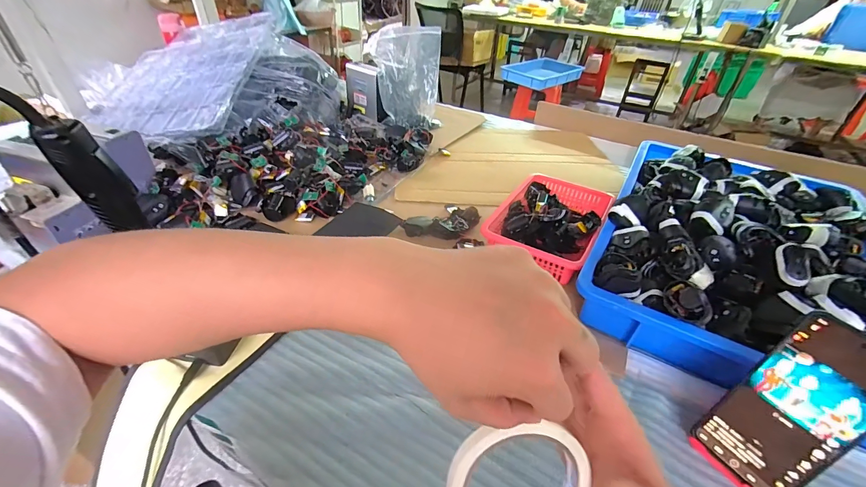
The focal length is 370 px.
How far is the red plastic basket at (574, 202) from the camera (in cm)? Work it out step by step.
Edges: (491, 214), (583, 264)
Physical size ≈ 18.6 cm
Apparent size = √((583 - 491)² + (264 - 214)²) = 105 px
Depth = focal length × physical size / apparent size = 370 × 18.6 / 105 = 65.5 cm
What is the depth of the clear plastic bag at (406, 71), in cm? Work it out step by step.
Edges: (409, 26), (403, 126)
Physical size ≈ 26.5 cm
Apparent size = √((409 - 403)² + (126 - 26)²) = 100 px
Depth = focal length × physical size / apparent size = 370 × 26.5 / 100 = 98.0 cm
